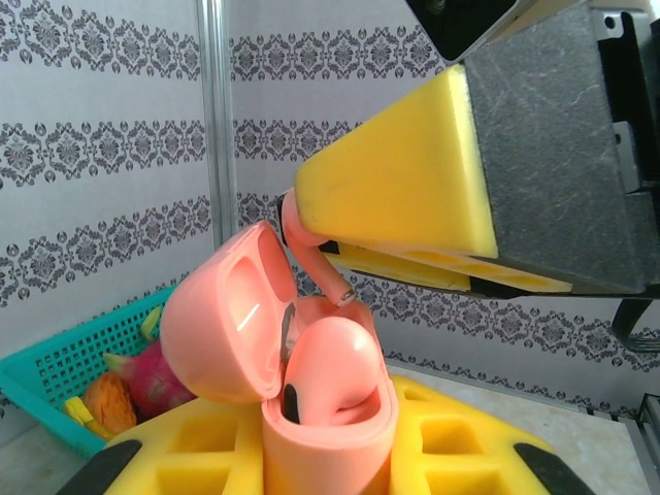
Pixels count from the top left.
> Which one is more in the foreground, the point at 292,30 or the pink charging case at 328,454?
pink charging case at 328,454
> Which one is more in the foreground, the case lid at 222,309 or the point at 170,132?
case lid at 222,309
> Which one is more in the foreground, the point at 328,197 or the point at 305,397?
point at 305,397
